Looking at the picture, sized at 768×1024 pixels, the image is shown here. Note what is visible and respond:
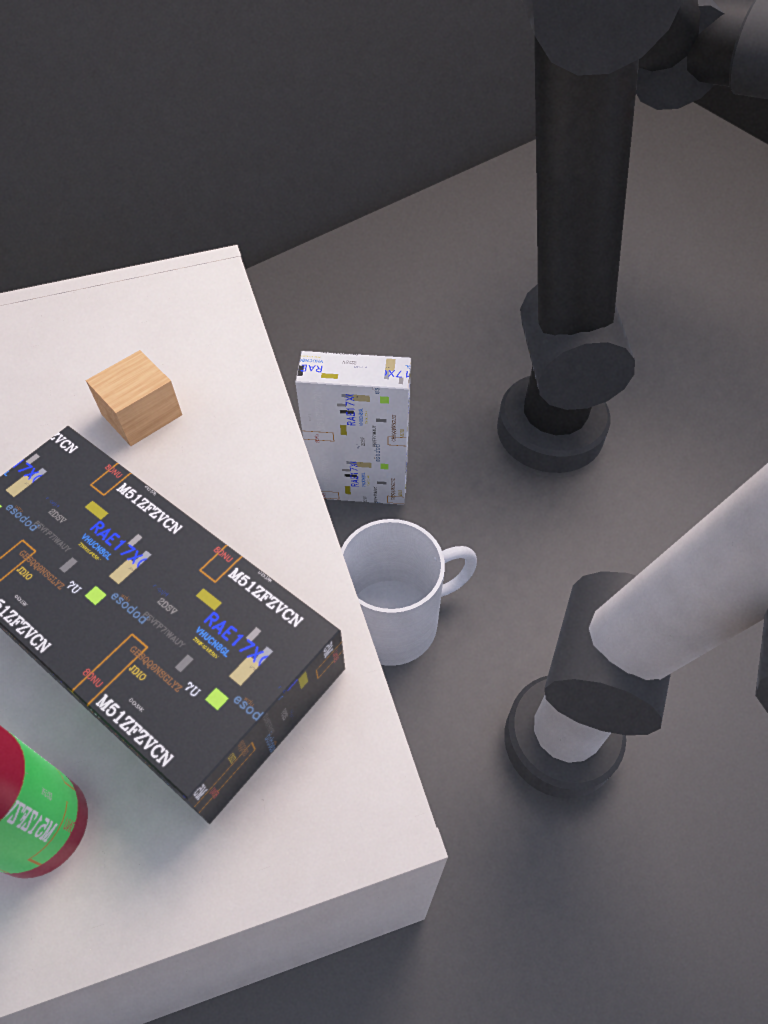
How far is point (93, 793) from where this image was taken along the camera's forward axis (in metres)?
0.37

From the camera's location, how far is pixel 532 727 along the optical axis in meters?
0.60

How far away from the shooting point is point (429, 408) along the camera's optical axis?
32.68 inches

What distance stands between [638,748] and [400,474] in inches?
12.25

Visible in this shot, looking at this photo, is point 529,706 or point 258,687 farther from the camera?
point 529,706

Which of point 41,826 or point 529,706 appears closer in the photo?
point 41,826

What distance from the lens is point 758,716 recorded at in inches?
25.31

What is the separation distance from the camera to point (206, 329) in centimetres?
53.9

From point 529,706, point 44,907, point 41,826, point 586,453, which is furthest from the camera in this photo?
point 586,453

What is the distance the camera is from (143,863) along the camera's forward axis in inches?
13.75

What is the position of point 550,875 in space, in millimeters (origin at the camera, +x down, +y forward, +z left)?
(272, 576, -124)

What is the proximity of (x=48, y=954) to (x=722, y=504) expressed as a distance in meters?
0.35

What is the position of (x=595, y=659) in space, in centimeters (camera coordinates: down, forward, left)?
(8.5, 44.5, -12.2)

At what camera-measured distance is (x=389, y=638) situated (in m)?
0.62

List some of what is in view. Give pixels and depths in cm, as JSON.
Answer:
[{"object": "mug", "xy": [401, 580], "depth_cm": 70.6}, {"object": "block", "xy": [135, 397], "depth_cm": 46.2}]

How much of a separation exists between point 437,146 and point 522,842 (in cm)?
86.7

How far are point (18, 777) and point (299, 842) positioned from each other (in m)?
0.13

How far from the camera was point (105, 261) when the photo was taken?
0.86 meters
